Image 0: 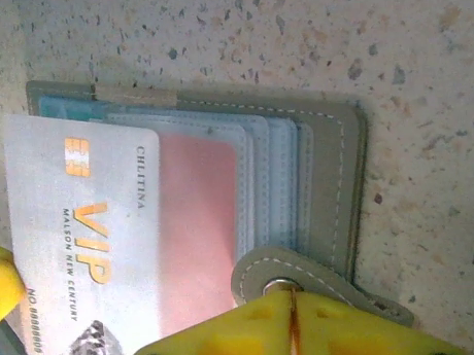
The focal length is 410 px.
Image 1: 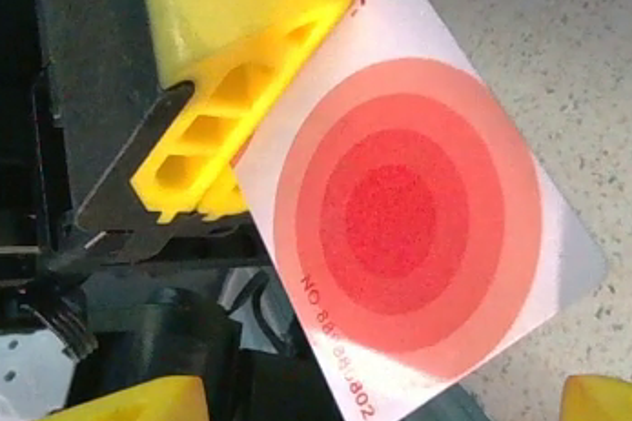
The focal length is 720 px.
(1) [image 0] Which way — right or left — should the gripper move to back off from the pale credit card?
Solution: right
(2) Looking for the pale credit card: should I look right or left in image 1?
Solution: right
